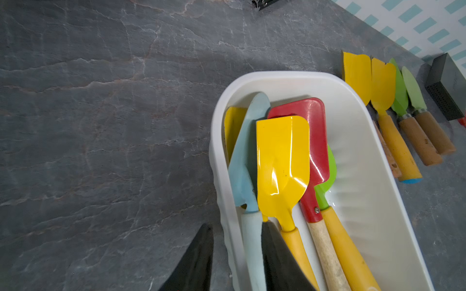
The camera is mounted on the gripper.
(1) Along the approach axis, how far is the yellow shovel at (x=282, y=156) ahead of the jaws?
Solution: roughly 0.058m
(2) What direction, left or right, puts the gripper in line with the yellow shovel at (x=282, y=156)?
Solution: right
